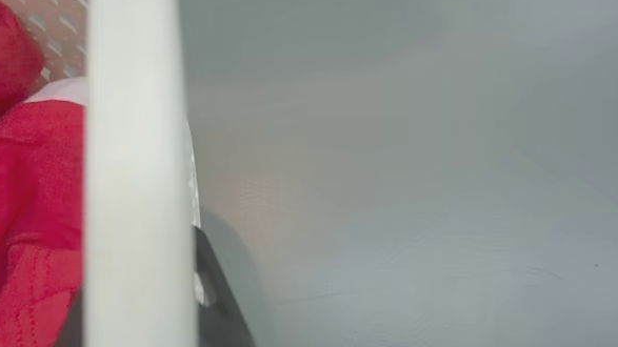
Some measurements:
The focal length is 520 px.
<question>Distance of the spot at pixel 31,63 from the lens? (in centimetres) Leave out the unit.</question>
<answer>18</answer>
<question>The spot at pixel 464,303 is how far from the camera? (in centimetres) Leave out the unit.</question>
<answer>32</answer>
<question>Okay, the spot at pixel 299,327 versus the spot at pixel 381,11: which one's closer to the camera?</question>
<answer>spot at pixel 299,327</answer>
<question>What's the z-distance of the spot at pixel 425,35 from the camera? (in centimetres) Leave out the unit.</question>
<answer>37</answer>
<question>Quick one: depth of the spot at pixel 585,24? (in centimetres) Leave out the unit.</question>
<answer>37</answer>
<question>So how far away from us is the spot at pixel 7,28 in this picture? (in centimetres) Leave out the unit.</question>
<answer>17</answer>
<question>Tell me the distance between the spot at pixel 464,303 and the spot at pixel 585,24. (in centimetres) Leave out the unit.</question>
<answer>19</answer>
